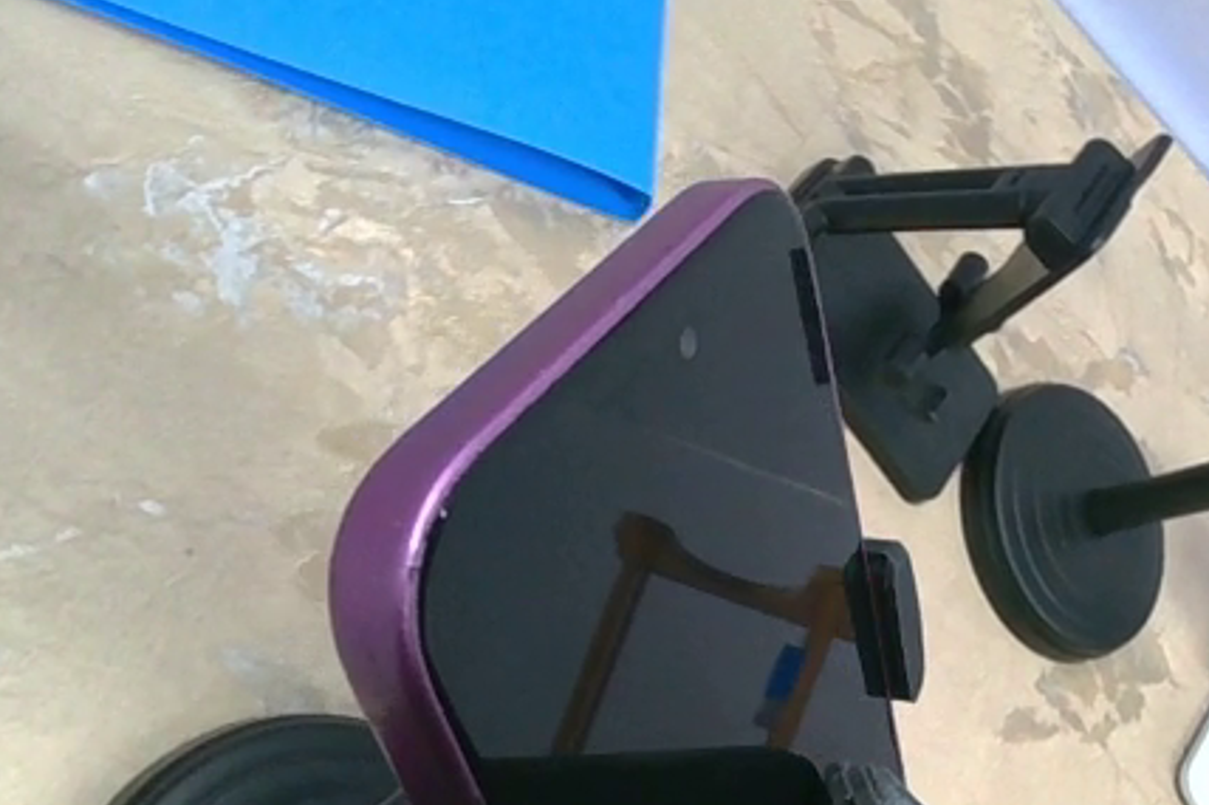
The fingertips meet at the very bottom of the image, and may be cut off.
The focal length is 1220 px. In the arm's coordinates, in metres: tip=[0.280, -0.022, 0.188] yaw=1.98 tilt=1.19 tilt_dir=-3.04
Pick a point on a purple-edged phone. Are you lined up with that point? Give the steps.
Purple-edged phone: at (597, 540)
Spot straight below the gripper: (663, 793)
Error right in the image ≈ -0.027 m
Error up in the image ≈ 0.020 m
Image right, in the arm's axes = (cos(yaw), sin(yaw)) = (cos(1.98), sin(1.98)) = (-0.398, 0.917)
Image up, in the arm's axes = (-sin(yaw), cos(yaw)) = (-0.917, -0.398)
Move = error right · image right + error up · image up = -0.027 · (-0.398, 0.917) + 0.020 · (-0.917, -0.398) = (-0.008, -0.033) m
Goal = tip + move = (0.280, -0.022) + (-0.008, -0.033) = (0.272, -0.055) m
Distance to move = √((-0.008)² + (-0.033)²) = 0.034 m
Lined up (within 0.02 m)? 0.034 ≥ 0.02, so no
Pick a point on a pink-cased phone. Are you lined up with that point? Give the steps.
Pink-cased phone: at (396, 507)
Spot straight below the gripper: (663, 793)
Error right in the image ≈ -0.051 m
Error up in the image ≈ 0.017 m
Image right, in the arm's axes = (cos(yaw), sin(yaw)) = (cos(1.98), sin(1.98)) = (-0.398, 0.917)
Image up, in the arm's axes = (-sin(yaw), cos(yaw)) = (-0.917, -0.398)
Move = error right · image right + error up · image up = -0.051 · (-0.398, 0.917) + 0.017 · (-0.917, -0.398) = (0.005, -0.054) m
Goal = tip + move = (0.280, -0.022) + (0.005, -0.054) = (0.285, -0.076) m
Distance to move = √(0.005² + (-0.054)²) = 0.054 m
Lined up (within 0.02 m)? 0.054 ≥ 0.02, so no
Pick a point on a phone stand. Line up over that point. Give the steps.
Phone stand: at (905, 323)
Spot straight below the gripper: (663, 793)
Error right in the image ≈ 0.211 m
Error up in the image ≈ 0.192 m
Image right, in the arm's axes = (cos(yaw), sin(yaw)) = (cos(1.98), sin(1.98)) = (-0.398, 0.917)
Image up, in the arm's axes = (-sin(yaw), cos(yaw)) = (-0.917, -0.398)
Move = error right · image right + error up · image up = 0.211 · (-0.398, 0.917) + 0.192 · (-0.917, -0.398) = (-0.260, 0.117) m
Goal = tip + move = (0.280, -0.022) + (-0.260, 0.117) = (0.020, 0.095) m
Distance to move = √((-0.260)² + 0.117²) = 0.285 m
Lined up before the move (within 0.02 m)? 0.285 ≥ 0.02, so no
